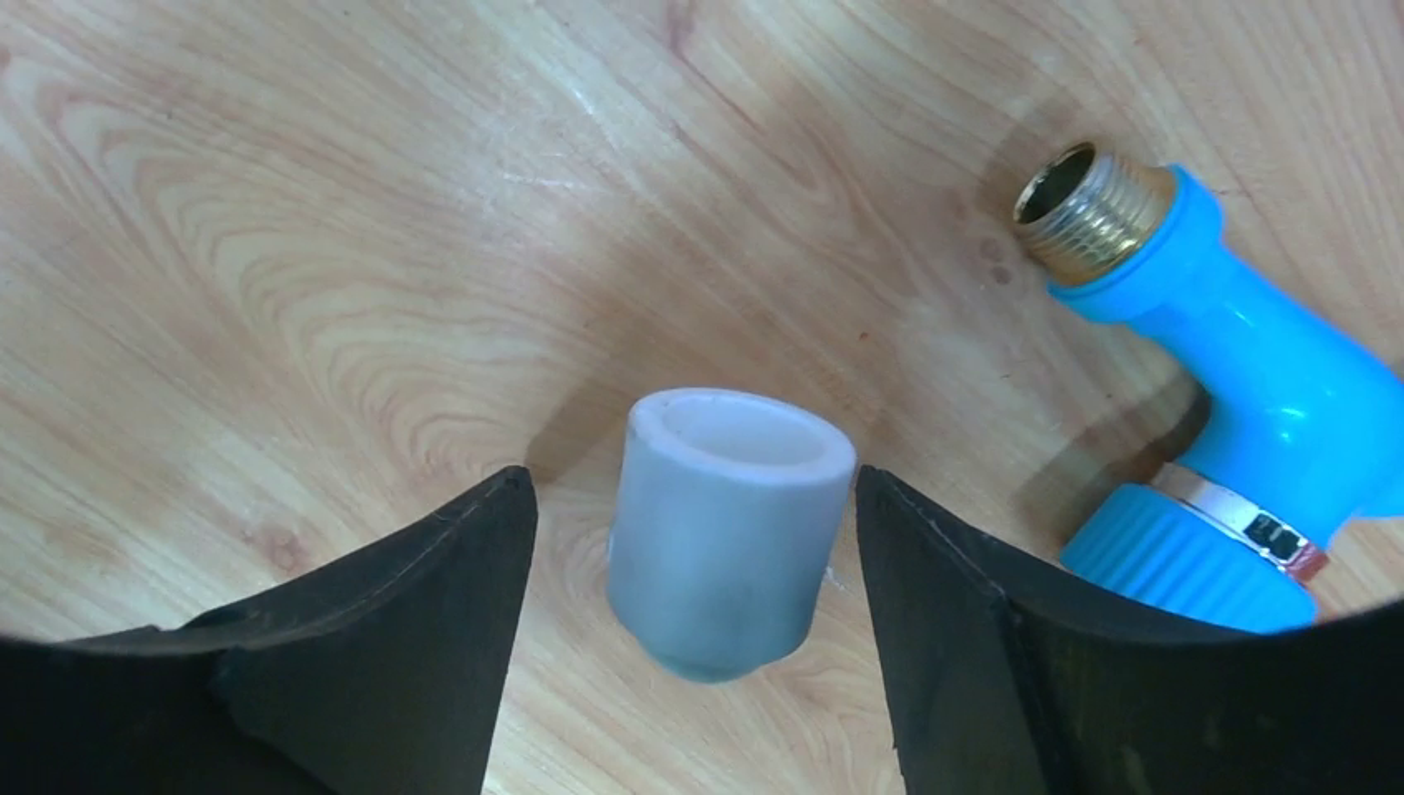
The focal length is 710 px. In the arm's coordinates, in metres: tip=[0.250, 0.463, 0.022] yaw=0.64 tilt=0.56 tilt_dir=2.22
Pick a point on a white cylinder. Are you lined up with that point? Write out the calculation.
White cylinder: pixel (739, 464)
Going straight down, the gripper lands at: (666, 479)
Gap right in the image: about 0.014 m
Gap up in the image: about 0.025 m
Image right, in the arm's axes = (cos(yaw), sin(yaw)) = (cos(0.64), sin(0.64)) = (0.802, 0.597)
Image up, in the arm's axes = (-sin(yaw), cos(yaw)) = (-0.597, 0.802)
Move = gap right * image right + gap up * image up = 0.014 * (0.802, 0.597) + 0.025 * (-0.597, 0.802) = (-0.004, 0.028) m
New position = tip + move = (0.250, 0.463) + (-0.004, 0.028) = (0.246, 0.491) m
Distance to move = sqrt((-0.004)^2 + 0.028^2) = 0.028 m
Lined up (within 0.02 m)? 0.028 >= 0.02, so no
